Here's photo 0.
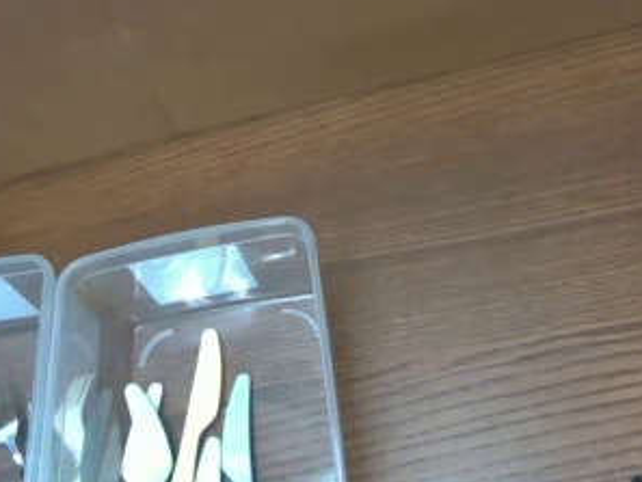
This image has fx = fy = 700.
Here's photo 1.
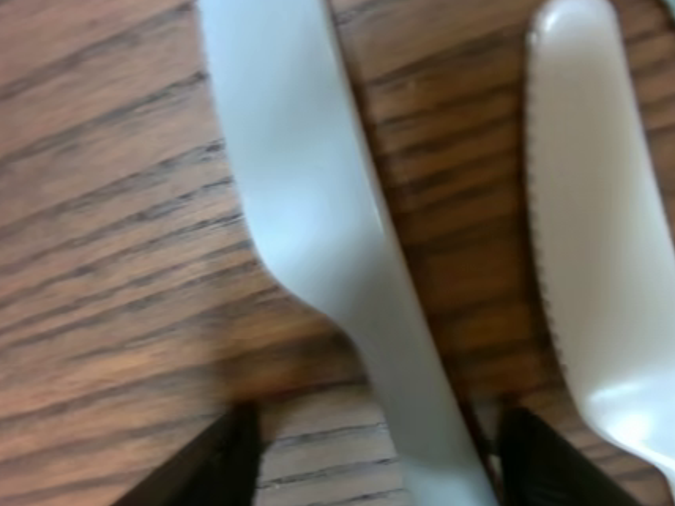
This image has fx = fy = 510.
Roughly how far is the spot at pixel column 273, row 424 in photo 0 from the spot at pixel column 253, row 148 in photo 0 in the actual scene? About 25.3 cm, straight-line.
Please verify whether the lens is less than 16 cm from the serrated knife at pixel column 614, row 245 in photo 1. Yes
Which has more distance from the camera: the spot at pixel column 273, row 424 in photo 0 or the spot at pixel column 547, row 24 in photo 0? It's the spot at pixel column 547, row 24 in photo 0.
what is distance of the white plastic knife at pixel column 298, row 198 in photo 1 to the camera Estimated at 8.0 cm.
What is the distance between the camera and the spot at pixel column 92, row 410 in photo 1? 9.8 cm or so.
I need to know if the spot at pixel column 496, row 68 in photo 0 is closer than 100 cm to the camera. Yes
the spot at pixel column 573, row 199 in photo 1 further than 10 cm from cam No
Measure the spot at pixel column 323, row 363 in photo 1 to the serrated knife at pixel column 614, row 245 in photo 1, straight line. ~5.4 cm
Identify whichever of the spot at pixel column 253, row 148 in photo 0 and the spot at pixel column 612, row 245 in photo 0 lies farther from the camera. The spot at pixel column 253, row 148 in photo 0 is more distant.
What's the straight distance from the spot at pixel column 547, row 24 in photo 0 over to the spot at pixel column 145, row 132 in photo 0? Best guess: 36.4 cm.
